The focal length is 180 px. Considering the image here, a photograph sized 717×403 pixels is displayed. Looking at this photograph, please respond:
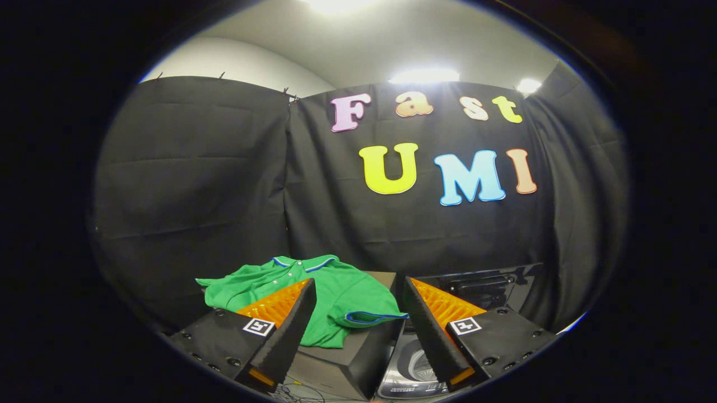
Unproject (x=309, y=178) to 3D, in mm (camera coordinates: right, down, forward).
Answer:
(-314, -201, 1013)

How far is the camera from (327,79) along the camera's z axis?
6.336 feet

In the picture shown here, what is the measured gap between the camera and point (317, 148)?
103.3 centimetres

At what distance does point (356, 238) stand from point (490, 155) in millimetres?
918

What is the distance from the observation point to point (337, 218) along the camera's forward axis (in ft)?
3.325

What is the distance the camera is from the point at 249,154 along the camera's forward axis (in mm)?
787

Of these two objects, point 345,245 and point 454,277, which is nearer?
point 454,277

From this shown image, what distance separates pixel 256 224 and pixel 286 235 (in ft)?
0.733

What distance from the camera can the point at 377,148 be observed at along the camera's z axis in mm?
977

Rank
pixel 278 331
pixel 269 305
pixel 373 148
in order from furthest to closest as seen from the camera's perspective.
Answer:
pixel 373 148 → pixel 269 305 → pixel 278 331

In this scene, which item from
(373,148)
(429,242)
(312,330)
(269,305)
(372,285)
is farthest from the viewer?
(373,148)

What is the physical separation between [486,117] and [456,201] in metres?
0.663

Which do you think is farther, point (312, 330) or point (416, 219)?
point (416, 219)

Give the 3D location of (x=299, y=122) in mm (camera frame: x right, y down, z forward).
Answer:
(-425, -664, 1041)

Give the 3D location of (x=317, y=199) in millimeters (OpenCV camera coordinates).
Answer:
(-260, -63, 1011)

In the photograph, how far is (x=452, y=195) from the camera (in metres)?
0.852

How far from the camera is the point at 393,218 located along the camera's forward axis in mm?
943

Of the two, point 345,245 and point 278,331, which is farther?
point 345,245

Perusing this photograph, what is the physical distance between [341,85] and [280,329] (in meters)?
3.077

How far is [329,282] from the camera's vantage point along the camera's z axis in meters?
0.341

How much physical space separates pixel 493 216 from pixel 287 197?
115.4 centimetres

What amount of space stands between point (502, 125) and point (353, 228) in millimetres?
1176

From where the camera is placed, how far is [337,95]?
1036 mm
